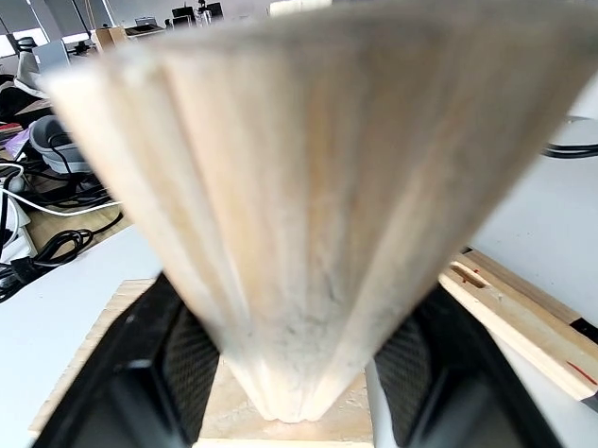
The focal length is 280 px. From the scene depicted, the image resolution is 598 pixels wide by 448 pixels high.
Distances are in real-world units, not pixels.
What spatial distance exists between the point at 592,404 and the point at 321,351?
0.779ft

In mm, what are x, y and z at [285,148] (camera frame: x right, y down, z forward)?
(-2, -11, 42)

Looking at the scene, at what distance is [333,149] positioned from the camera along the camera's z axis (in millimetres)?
42

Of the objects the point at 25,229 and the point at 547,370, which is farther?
the point at 25,229

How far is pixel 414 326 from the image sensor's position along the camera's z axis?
2.40 inches

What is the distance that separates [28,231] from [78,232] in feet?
0.312

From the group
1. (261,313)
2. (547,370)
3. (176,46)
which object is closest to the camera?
(176,46)

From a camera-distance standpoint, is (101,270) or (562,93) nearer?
(562,93)

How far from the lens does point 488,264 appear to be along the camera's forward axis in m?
0.271

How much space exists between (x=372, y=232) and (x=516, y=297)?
0.859 feet

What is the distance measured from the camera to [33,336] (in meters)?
0.271

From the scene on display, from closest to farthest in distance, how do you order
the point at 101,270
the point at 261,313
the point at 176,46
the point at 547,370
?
1. the point at 176,46
2. the point at 261,313
3. the point at 547,370
4. the point at 101,270

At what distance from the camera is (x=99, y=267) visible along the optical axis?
340 mm

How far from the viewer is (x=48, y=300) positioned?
1.007 ft

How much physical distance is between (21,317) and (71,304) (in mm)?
51

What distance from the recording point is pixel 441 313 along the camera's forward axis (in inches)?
2.41

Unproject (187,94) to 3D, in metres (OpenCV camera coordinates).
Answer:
(-0.015, -0.018, 0.040)

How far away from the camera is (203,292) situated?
5.9cm

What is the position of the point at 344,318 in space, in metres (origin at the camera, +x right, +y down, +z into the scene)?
(0.010, 0.021, 0.062)

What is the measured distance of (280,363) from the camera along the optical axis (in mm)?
71

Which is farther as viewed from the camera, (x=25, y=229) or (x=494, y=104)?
(x=25, y=229)

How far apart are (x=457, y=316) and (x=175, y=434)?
0.066 meters

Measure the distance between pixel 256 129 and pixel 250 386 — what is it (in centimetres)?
7.8
